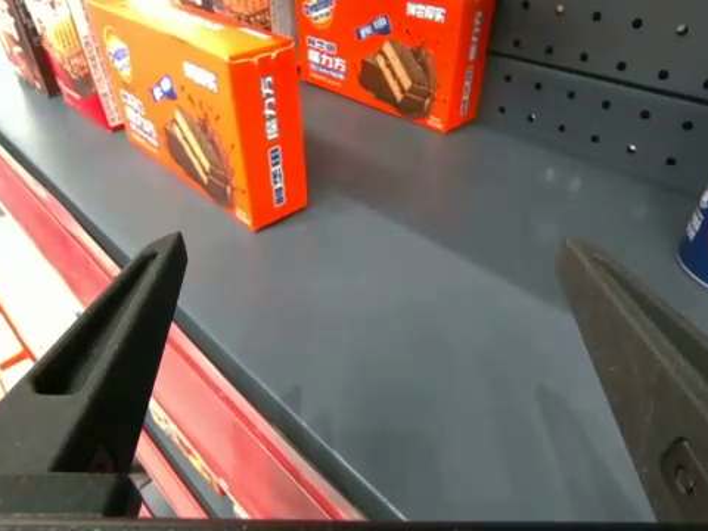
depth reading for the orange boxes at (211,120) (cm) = 27
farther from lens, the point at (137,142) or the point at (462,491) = point at (137,142)
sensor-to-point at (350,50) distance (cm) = 44
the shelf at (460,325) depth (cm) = 26
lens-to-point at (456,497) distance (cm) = 19
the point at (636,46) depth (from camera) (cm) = 34
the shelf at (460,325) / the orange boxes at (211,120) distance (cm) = 18
